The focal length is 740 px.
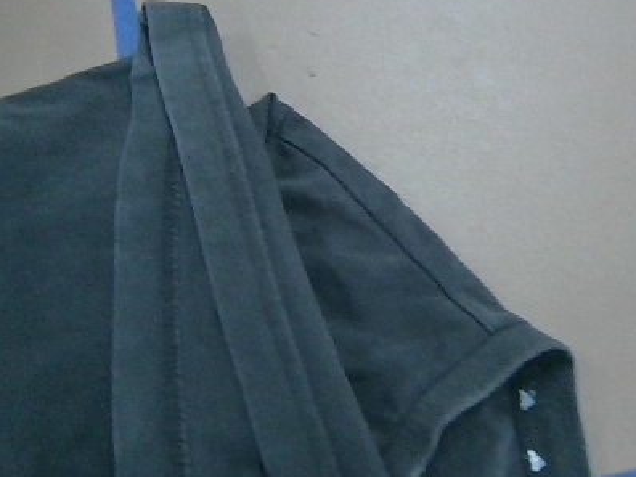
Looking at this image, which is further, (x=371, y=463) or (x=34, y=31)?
(x=34, y=31)

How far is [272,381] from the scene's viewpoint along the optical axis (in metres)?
0.252

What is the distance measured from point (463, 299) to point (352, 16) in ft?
0.470

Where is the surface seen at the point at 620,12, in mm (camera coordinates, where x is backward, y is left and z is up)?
(-332, -140, 105)

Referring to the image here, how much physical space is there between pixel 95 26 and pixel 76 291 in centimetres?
12.5

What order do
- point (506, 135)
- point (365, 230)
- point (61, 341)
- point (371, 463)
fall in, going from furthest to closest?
point (506, 135)
point (365, 230)
point (61, 341)
point (371, 463)

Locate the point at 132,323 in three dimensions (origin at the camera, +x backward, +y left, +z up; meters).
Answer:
(-0.260, 0.063, -0.029)

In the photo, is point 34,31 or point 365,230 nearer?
point 365,230

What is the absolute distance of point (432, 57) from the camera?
323mm

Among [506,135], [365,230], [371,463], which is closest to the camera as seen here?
[371,463]

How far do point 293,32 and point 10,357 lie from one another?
173 millimetres

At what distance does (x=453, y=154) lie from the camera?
0.998ft

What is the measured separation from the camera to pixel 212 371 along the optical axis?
253 millimetres

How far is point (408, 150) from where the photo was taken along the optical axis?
1.002 feet

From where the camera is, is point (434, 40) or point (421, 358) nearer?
point (421, 358)

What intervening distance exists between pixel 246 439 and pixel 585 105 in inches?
7.76

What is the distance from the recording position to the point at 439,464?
0.800 feet

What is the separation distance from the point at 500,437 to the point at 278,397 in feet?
0.247

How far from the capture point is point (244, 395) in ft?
0.820

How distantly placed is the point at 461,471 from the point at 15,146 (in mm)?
202

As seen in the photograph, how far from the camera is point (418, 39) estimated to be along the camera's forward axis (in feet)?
1.069

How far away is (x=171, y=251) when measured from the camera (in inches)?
10.80

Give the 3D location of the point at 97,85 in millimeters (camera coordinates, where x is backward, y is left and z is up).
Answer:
(-310, 89, 62)
